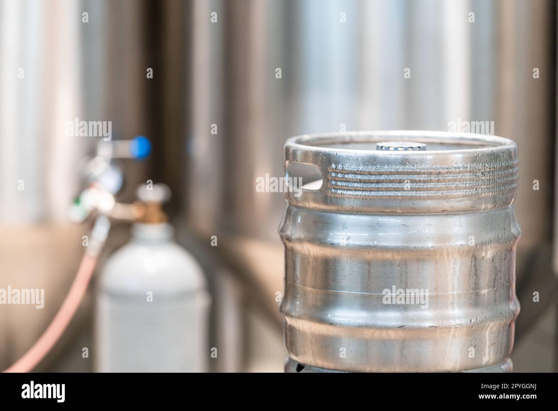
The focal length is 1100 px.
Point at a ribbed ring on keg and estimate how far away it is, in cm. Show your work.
Pixel: (407, 171)
Endpoints: (285, 167), (516, 173)
Size in pixels = √((516 − 285)² + (173 − 167)²) = 231 px
True size ≈ 27.8 cm
Depth = focal length × true size ÷ size in pixels = 1100 × 27.8 ÷ 231 = 132.4 cm
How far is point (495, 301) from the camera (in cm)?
137.2
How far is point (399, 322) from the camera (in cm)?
133.2
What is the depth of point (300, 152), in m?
1.379
